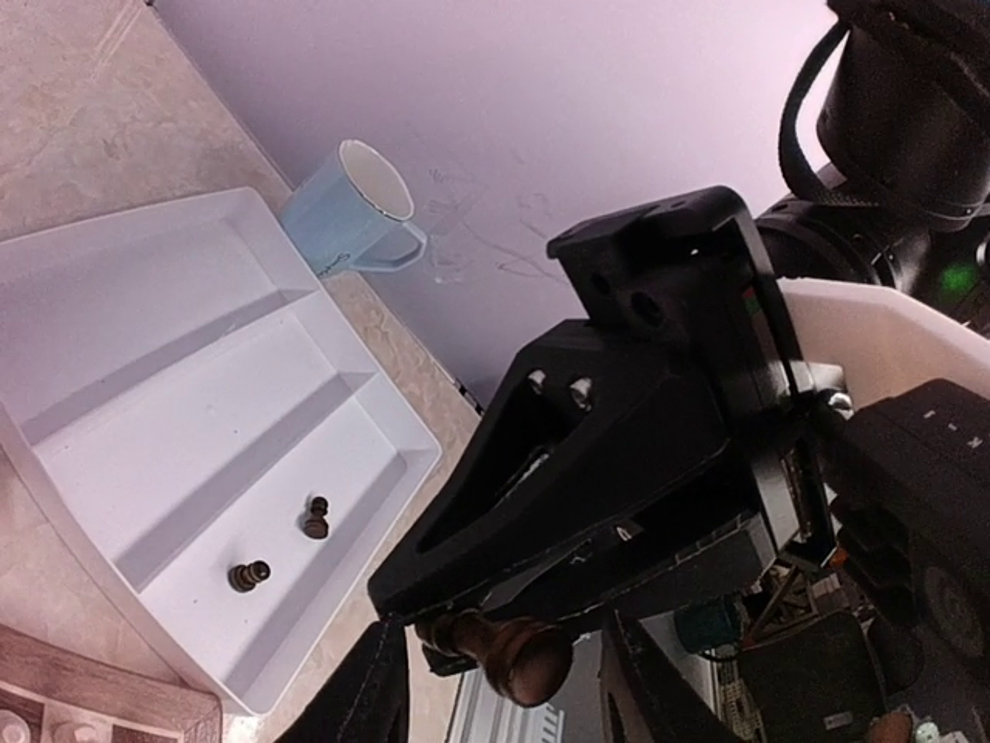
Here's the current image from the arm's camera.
1. Q: in the end effector's frame, how should the end effector translate to align with the blue mug in centimeters?
left: 10.0cm, then up: 3.5cm
2. Would the blue mug remain out ahead of the end effector after it moves 50cm forward? Reply YES or NO.
NO
3. left/right distance from the fingertips to the pawn at pixel (245, 576)
Answer in centimeters.
left: 13.5cm
4. how much to nudge the hand left or right for the white tray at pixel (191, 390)
Answer in centimeters.
left: 18.8cm
5. remaining fingertip advance to the white tray in centimeters?
20.3cm
